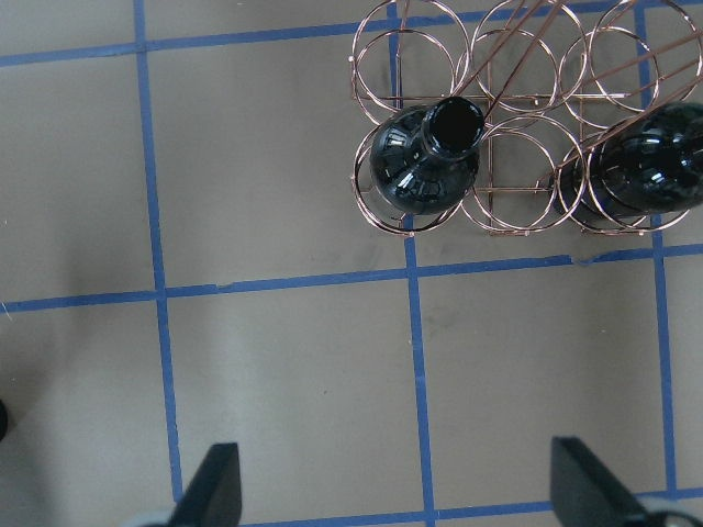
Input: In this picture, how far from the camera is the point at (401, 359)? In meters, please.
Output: Looks like 0.49 m.
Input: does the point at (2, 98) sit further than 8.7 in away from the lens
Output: Yes
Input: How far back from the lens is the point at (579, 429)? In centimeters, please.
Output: It's roughly 49 cm from the lens.
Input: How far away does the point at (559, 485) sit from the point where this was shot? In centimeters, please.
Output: 14 cm from the camera.
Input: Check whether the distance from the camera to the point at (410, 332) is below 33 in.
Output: Yes
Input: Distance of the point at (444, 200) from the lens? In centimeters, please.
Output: About 33 cm from the camera.
